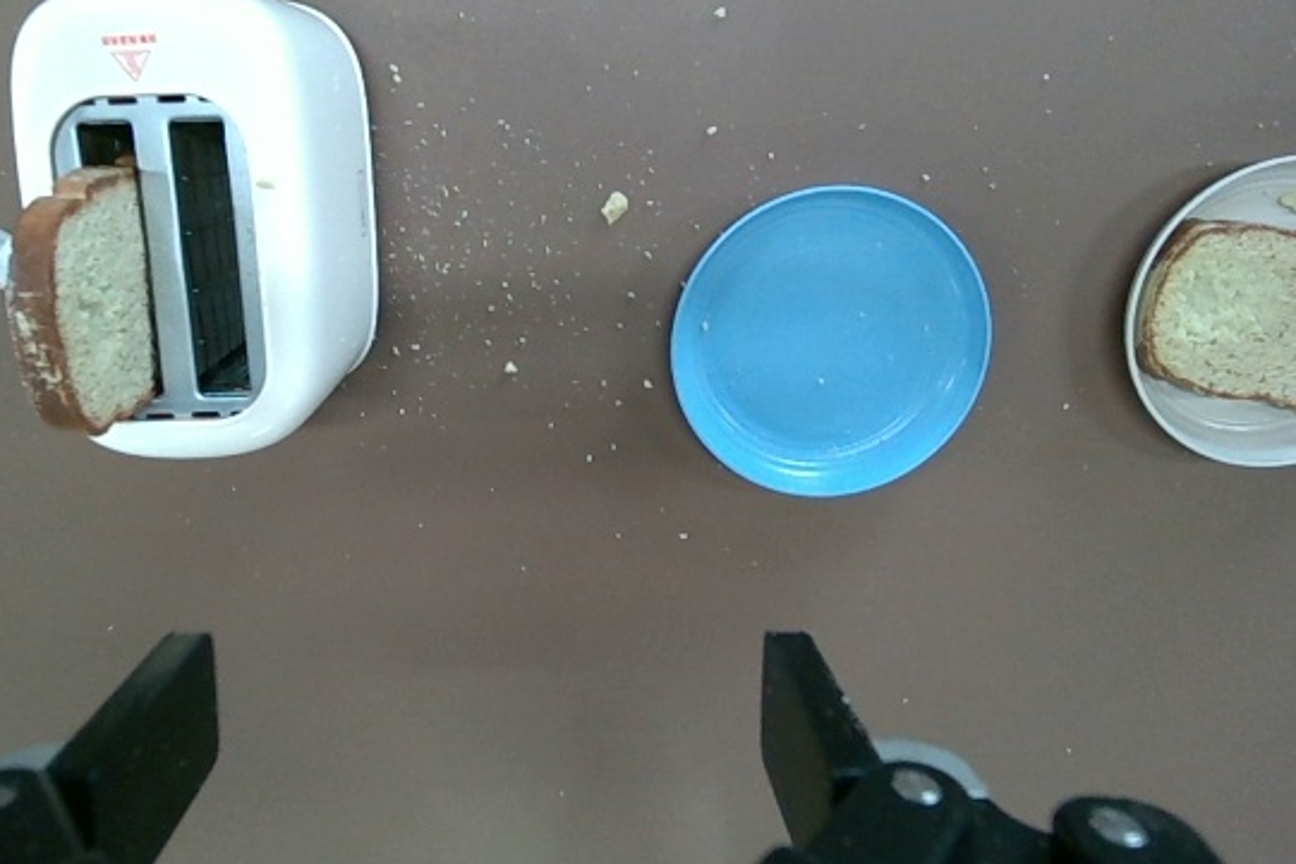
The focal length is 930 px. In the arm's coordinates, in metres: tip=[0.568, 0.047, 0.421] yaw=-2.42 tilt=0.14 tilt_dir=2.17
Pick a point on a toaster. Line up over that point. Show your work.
Toaster: pixel (216, 82)
Spot straight below the gripper: (546, 243)
Error right in the image ≈ -0.138 m
Error up in the image ≈ 0.102 m
Image right, in the arm's axes = (cos(yaw), sin(yaw)) = (cos(-2.42), sin(-2.42)) = (-0.751, -0.661)
Image up, in the arm's axes = (-sin(yaw), cos(yaw)) = (0.661, -0.751)
Move = error right × image right + error up × image up = -0.138 × (-0.751, -0.661) + 0.102 × (0.661, -0.751) = (0.171, 0.015) m
Target = tip + move = (0.568, 0.047) + (0.171, 0.015) = (0.739, 0.062) m
Distance to move = √(0.171² + 0.015²) = 0.172 m
Lined up already (within 0.02 m)? 0.172 ≥ 0.02, so no
